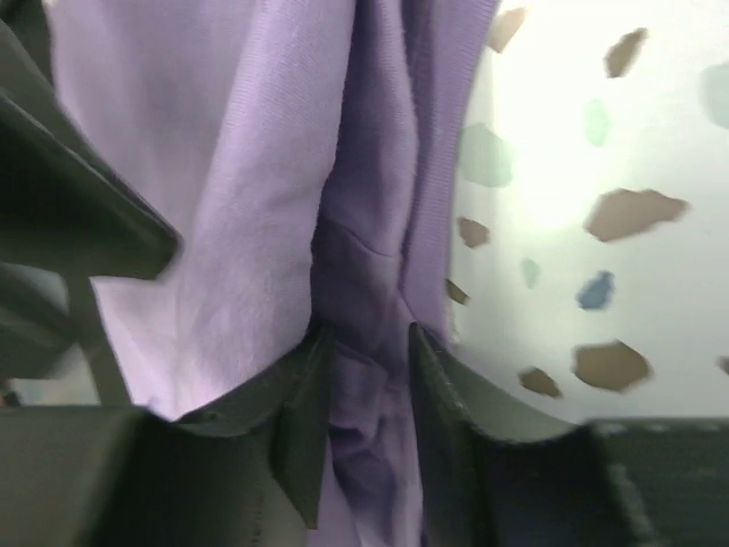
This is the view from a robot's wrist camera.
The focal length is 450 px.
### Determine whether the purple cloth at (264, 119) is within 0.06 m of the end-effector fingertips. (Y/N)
N

